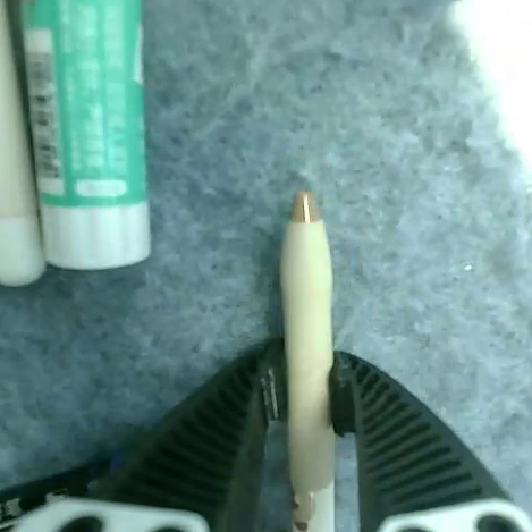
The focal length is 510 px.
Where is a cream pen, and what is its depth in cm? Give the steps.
Location: (305, 295)
Edge pixels: (286, 362), (332, 361)
Apparent span = sqrt((332 - 286)^2 + (362 - 361)^2) = 46 px
Real span: about 1.0 cm
Distance from the camera = focal length * real span / apparent span = 510 * 1.0 / 46 = 11.1 cm
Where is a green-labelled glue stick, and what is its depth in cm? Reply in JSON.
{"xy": [89, 114], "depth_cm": 8.9}
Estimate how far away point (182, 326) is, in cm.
12.0
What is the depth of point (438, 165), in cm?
11.1
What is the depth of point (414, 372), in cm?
12.7
